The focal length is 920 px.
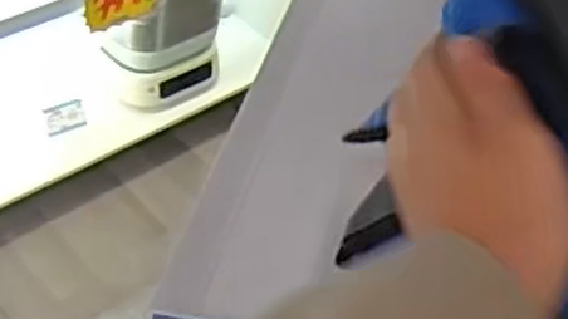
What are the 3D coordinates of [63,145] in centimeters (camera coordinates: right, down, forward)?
(-45.8, -3.0, 188.8)

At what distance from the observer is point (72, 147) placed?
189.4 cm

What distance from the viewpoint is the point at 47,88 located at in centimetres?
186.3

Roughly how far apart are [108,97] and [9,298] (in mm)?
452

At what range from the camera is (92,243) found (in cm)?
188.6

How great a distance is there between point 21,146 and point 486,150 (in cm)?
161.9

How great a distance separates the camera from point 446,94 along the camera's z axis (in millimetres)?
370

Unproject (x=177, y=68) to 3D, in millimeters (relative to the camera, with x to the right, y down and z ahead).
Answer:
(-228, -195, 1956)

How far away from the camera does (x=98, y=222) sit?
74.82 inches

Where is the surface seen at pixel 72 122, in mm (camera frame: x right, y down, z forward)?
(-439, -77, 1887)

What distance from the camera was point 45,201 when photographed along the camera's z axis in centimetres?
188.8

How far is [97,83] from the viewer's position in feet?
6.227

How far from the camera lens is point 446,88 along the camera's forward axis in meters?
0.371

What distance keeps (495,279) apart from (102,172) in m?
1.679

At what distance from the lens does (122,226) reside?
6.247 feet

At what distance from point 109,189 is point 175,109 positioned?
8.58 inches
